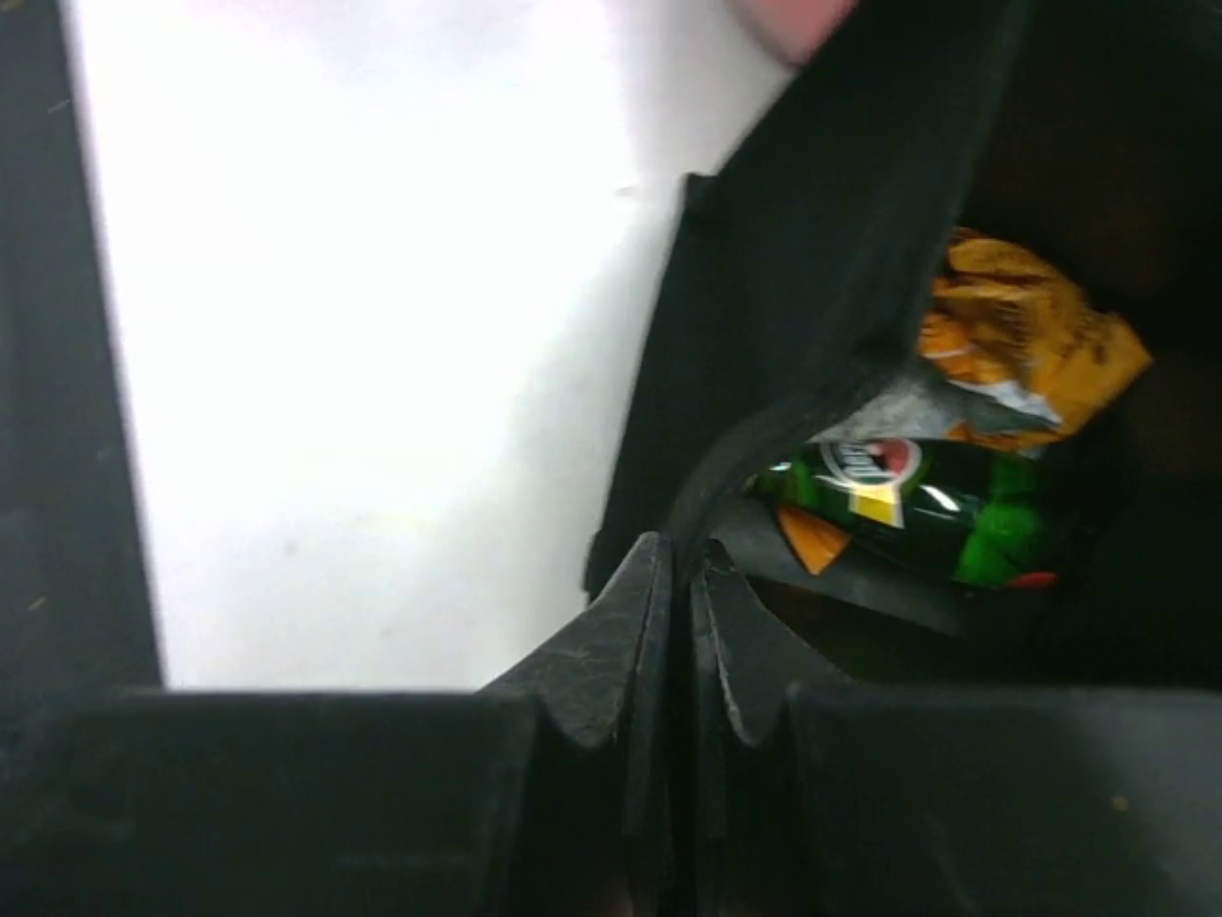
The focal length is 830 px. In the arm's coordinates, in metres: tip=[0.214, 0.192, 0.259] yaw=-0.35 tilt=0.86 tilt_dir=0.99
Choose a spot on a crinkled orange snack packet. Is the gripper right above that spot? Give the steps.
Crinkled orange snack packet: at (1018, 344)
Where the gripper would land: (546, 471)
Offset right in the picture ≈ 0.226 m
Offset up in the picture ≈ 0.062 m
Picture right, in the arm's axes = (cos(yaw), sin(yaw)) = (cos(-0.35), sin(-0.35)) = (0.939, -0.343)
Picture up, in the arm's axes = (-sin(yaw), cos(yaw)) = (0.343, 0.939)
Move = offset right × picture right + offset up × picture up = 0.226 × (0.939, -0.343) + 0.062 × (0.343, 0.939) = (0.233, -0.019) m
Target = tip + move = (0.214, 0.192) + (0.233, -0.019) = (0.447, 0.173) m
Length of the move = √(0.233² + (-0.019)²) = 0.234 m
Lined up (within 0.02 m)? 0.234 ≥ 0.02, so no
